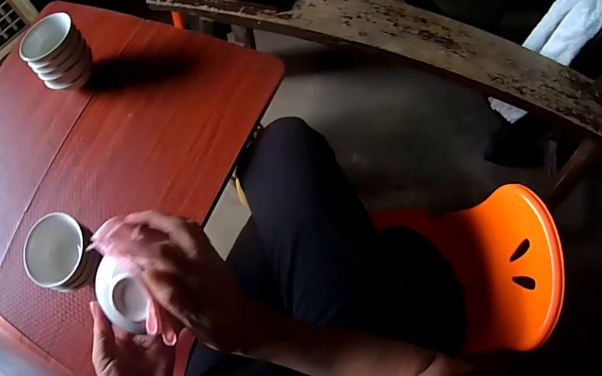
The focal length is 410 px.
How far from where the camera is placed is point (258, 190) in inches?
22.29

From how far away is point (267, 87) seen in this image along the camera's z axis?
0.621 m

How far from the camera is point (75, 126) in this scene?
61.0 cm

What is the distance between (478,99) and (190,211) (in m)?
1.012

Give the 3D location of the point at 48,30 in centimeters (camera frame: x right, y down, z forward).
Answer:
(-40.2, -26.2, 53.0)

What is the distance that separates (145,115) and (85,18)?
29.0cm

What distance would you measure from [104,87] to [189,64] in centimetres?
15.9

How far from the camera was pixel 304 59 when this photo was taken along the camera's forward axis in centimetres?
131.2

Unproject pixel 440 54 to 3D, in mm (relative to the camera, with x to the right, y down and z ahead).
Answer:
(252, -242, 676)

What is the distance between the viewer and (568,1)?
0.591 metres

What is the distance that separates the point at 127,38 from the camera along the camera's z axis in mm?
660

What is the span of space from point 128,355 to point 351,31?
623 millimetres

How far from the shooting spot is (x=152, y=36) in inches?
26.25

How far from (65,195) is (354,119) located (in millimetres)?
903

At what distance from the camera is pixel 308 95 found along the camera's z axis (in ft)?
4.192

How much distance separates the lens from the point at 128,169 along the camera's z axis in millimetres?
589

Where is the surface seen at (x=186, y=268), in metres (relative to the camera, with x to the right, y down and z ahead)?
(-0.092, 0.065, 0.315)

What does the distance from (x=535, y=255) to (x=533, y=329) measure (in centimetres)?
12.2
